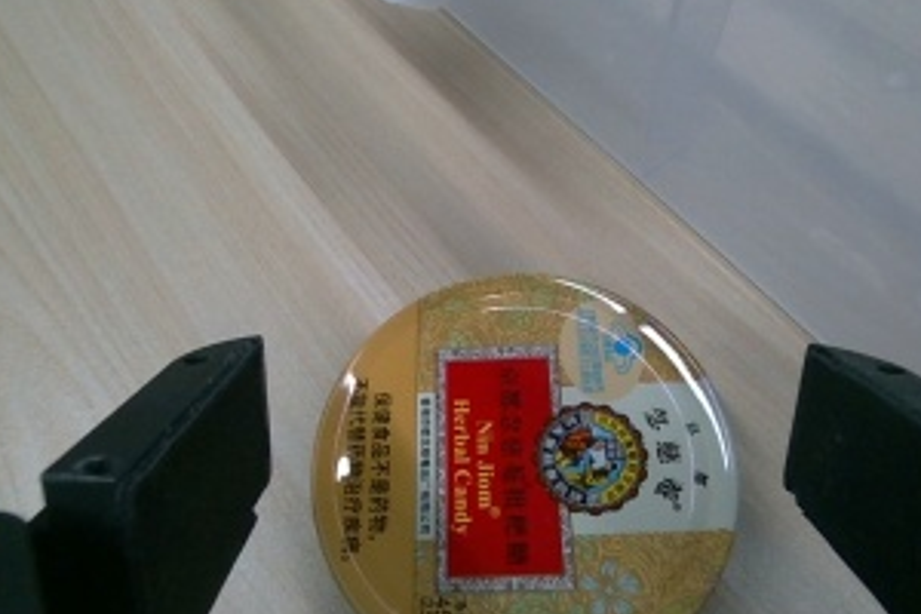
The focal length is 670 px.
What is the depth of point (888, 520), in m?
0.077
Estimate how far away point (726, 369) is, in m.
0.138
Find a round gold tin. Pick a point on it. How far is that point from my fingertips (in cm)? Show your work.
Where the fingertips would meet: pixel (514, 376), depth: about 11.2 cm
Round gold tin: pixel (526, 468), depth: about 11.0 cm
Ahead = object depth - fingertip depth = 11.0 - 11.2 = -0.2 cm
Right of the fingertips: about 0.2 cm
Down from the fingertips: about 1.5 cm
Distance = sqrt(ahead^2 + right^2 + down^2) = sqrt((-0.2)^2 + 0.2^2 + 1.5^2) = 1.5 cm
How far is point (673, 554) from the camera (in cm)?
10.2
